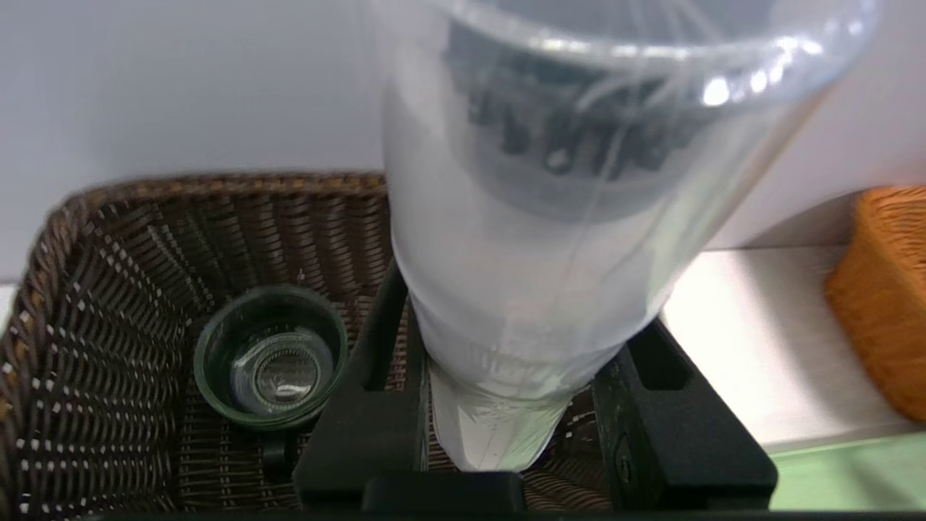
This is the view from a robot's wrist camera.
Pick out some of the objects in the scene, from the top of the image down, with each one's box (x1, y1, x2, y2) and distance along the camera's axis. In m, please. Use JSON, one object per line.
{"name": "dark brown wicker basket", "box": [0, 172, 610, 520], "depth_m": 0.226}
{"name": "orange wicker basket", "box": [826, 187, 926, 420], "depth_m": 0.332}
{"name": "green glass cup", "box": [194, 286, 347, 432], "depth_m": 0.262}

